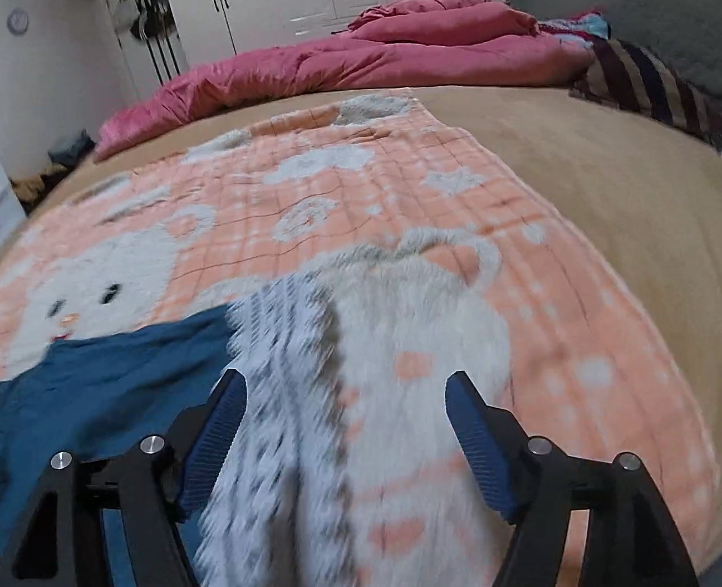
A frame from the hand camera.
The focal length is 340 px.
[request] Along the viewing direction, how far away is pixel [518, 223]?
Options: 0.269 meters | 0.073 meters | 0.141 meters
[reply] 0.269 meters
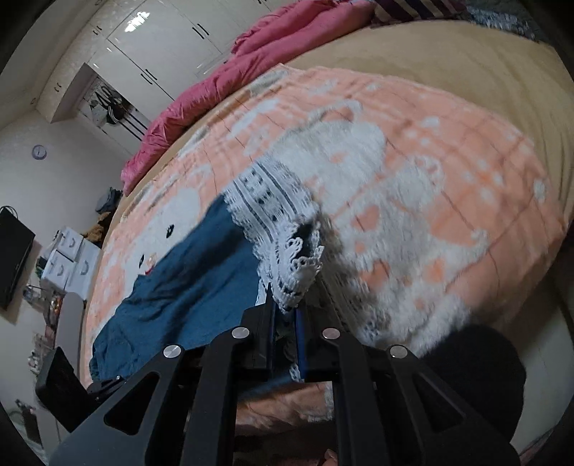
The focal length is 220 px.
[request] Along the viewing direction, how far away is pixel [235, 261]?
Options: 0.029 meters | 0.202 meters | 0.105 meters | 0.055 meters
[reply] 0.202 meters
